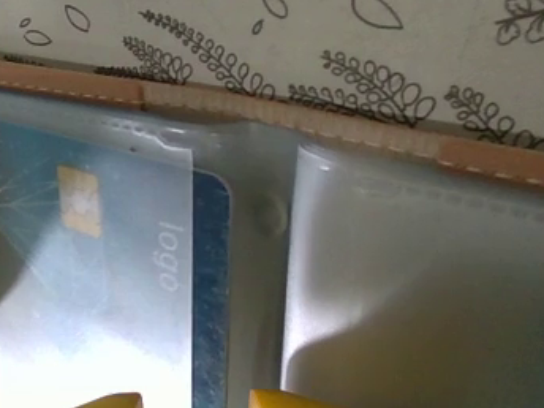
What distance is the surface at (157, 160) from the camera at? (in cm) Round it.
I'd say 8 centimeters.

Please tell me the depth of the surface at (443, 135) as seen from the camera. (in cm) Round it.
The depth is 8 centimeters.

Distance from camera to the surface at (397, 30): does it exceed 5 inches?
No.

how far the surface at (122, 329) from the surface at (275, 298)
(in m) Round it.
That's roughly 0.03 meters.

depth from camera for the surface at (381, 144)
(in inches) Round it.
I'd say 3 inches.

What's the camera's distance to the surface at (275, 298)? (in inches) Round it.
Approximately 4 inches.

